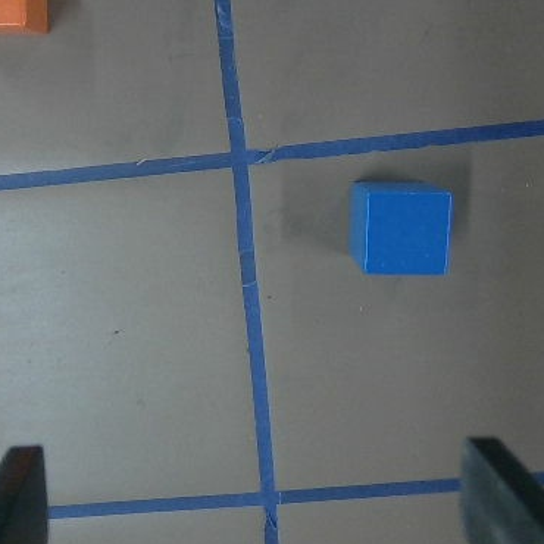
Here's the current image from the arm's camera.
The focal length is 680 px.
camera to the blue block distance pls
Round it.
Close to 0.39 m.
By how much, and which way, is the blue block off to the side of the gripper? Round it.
Approximately 0.10 m right.
